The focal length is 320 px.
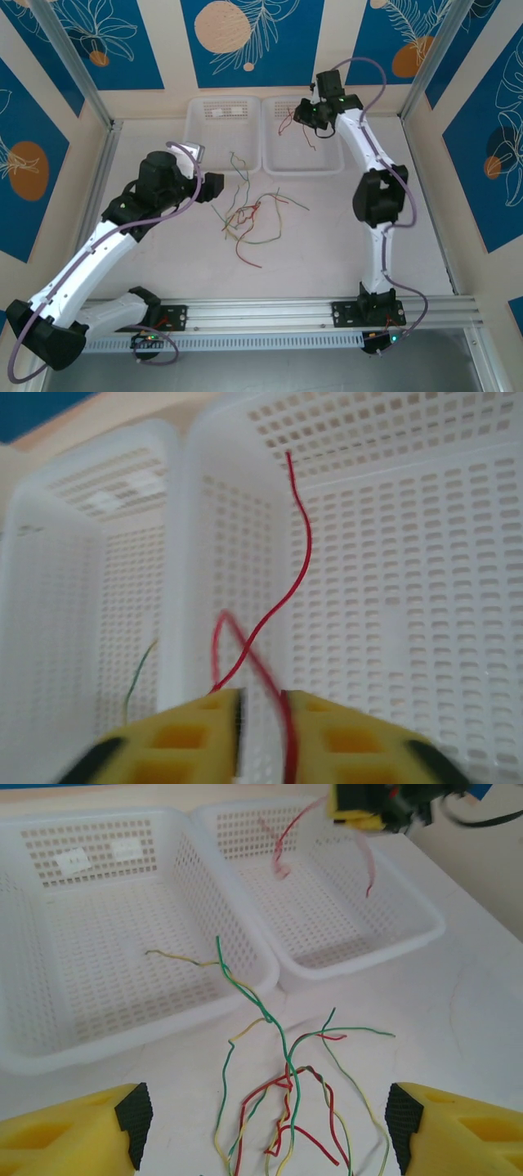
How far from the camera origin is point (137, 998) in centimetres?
40.1

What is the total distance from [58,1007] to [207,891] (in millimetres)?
230

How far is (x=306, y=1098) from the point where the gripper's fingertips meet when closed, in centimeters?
30.6

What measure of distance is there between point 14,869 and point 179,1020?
0.330m

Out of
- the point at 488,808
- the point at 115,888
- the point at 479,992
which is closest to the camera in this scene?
the point at 115,888

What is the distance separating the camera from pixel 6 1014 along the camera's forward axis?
268mm

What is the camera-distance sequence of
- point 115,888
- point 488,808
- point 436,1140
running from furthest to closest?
point 488,808, point 115,888, point 436,1140

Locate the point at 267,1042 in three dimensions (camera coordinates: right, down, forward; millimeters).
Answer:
(7, 80, 407)

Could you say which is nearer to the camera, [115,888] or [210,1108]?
[210,1108]

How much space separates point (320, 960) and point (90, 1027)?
1.067 feet

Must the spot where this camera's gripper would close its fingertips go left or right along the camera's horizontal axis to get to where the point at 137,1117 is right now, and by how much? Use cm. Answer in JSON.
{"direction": "left", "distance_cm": 3.6}

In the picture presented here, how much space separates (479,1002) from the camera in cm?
51.2

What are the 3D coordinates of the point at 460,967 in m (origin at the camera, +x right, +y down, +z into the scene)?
(0.344, -0.021, 0.552)

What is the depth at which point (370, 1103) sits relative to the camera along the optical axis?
385 millimetres

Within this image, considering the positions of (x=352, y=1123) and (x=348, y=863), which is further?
(x=348, y=863)

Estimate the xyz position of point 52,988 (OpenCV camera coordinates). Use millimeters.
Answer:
(-247, 11, 376)

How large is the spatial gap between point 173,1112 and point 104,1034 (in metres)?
0.120

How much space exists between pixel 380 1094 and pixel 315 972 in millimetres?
179

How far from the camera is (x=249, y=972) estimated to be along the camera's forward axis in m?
0.376

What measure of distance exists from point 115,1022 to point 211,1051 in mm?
118

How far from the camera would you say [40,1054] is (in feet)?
0.919

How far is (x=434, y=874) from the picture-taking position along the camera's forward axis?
2.318ft

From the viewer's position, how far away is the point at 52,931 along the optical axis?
43.0cm

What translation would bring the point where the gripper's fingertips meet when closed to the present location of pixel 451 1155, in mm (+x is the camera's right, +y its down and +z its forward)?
(36, 0, -30)

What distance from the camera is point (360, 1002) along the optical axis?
1.536 feet

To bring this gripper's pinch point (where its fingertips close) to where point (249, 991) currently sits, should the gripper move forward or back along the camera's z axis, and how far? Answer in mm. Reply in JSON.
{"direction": "forward", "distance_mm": 231}

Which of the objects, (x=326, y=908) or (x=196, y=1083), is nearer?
(x=196, y=1083)
